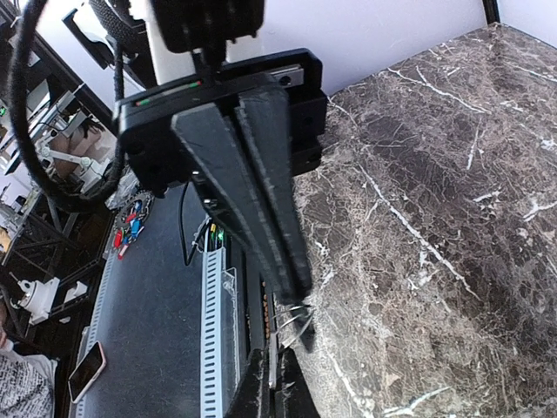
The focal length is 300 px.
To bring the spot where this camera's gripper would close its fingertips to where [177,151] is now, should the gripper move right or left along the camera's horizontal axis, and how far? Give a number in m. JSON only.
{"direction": "left", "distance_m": 0.043}

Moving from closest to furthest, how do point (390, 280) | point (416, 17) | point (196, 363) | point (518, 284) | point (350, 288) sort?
point (518, 284) < point (390, 280) < point (350, 288) < point (196, 363) < point (416, 17)

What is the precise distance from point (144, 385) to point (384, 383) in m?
0.376

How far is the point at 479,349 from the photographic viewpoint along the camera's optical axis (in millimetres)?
224

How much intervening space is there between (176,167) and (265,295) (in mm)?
307

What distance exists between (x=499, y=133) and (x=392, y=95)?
235 mm

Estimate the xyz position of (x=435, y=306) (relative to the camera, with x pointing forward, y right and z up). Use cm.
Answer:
(27.7, 17.9, -10.5)

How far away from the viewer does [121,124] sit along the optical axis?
0.110 meters

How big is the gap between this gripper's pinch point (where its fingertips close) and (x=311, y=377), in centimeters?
25.5

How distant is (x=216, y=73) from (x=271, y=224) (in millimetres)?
73

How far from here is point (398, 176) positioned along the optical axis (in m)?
0.409

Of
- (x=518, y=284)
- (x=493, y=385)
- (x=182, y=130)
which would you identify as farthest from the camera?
(x=518, y=284)

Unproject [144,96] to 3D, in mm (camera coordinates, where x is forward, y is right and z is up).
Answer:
(119, -57, 51)

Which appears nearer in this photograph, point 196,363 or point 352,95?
point 196,363

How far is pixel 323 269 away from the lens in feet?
1.268

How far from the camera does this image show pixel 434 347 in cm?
25.2

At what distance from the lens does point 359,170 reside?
1.501 feet

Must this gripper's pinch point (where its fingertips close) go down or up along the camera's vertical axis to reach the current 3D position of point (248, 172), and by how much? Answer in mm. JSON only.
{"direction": "up", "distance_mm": 65}

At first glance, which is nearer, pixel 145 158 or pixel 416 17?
pixel 145 158

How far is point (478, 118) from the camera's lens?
1.257ft

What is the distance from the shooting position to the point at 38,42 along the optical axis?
18.69 inches

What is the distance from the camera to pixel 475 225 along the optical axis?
301 millimetres

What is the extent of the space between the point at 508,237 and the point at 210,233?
483 mm

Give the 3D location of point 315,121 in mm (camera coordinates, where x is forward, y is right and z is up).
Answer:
(153, 24, 47)

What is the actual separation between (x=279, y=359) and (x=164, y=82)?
4.84 inches

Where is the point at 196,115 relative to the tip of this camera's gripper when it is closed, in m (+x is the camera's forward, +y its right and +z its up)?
(0.015, -0.029, 0.088)

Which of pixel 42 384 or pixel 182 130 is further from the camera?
pixel 42 384
